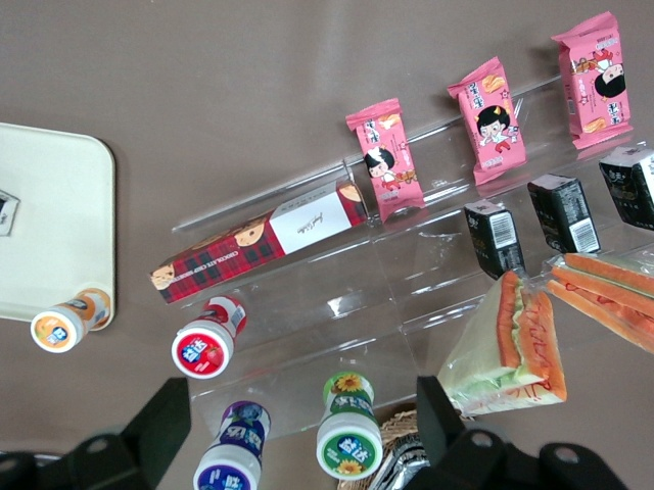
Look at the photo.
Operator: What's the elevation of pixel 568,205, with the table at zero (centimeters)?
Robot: 14.5
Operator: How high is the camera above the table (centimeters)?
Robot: 49.8
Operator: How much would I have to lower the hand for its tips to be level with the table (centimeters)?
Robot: 36.2
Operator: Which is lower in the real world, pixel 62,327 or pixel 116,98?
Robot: pixel 116,98
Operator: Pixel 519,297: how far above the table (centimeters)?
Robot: 18.1
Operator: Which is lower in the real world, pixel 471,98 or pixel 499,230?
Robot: pixel 471,98
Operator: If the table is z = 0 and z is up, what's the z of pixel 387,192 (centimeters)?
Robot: 6.8
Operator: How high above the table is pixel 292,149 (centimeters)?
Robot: 0.0
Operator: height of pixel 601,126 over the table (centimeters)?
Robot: 6.6
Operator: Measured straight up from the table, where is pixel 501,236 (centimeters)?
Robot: 14.5
